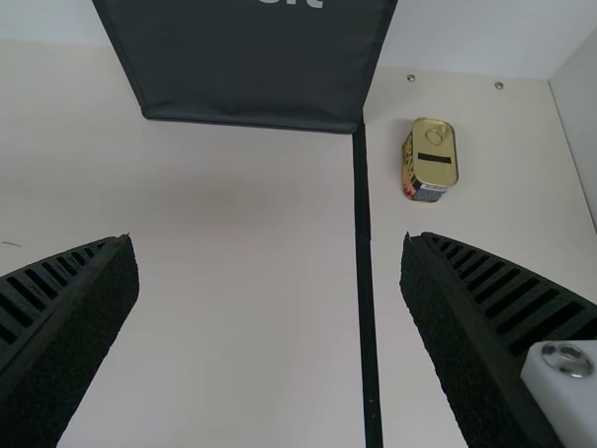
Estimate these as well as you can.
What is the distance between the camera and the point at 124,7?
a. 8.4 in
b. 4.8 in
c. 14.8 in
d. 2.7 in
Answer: c
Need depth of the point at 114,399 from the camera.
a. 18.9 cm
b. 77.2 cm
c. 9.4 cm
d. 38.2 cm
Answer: d
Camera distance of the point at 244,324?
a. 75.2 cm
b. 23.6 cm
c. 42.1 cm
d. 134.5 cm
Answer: c
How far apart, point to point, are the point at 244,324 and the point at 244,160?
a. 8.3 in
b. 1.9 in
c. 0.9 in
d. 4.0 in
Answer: a
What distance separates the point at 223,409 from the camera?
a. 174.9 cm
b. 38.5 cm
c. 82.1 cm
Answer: b
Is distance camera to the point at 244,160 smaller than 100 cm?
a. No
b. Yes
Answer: b
